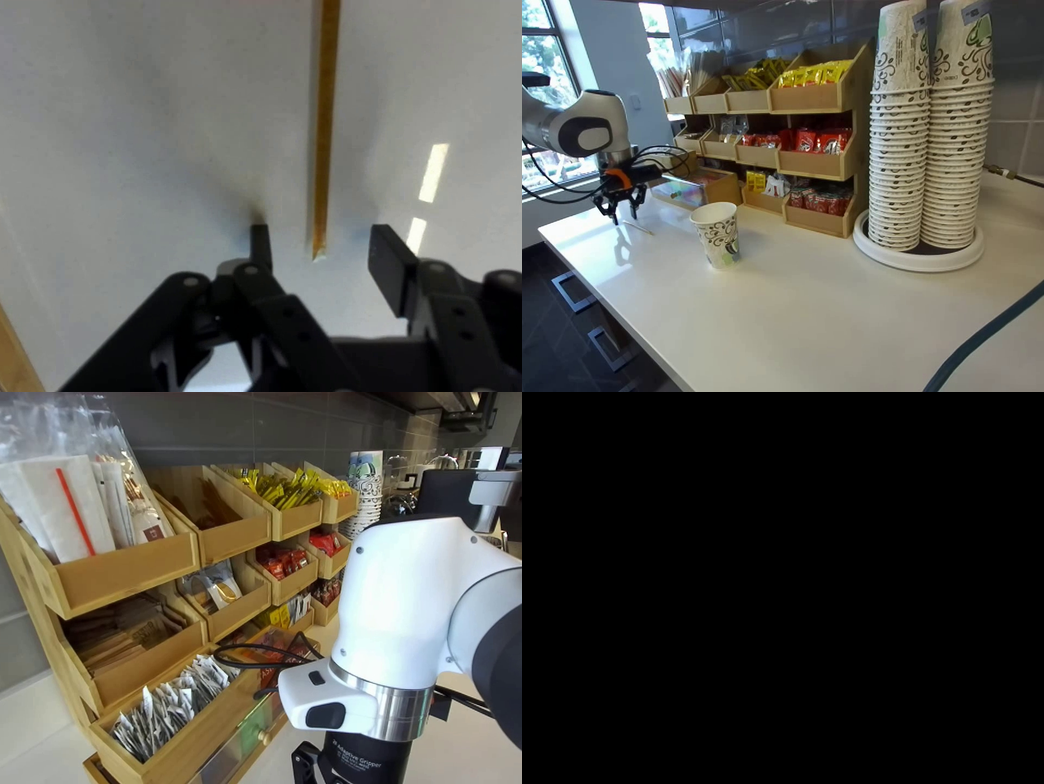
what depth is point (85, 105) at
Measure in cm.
about 13cm
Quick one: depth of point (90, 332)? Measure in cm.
about 20cm
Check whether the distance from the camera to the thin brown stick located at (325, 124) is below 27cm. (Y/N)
Y
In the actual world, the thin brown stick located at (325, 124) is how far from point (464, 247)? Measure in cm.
about 9cm
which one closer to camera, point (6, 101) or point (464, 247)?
point (6, 101)
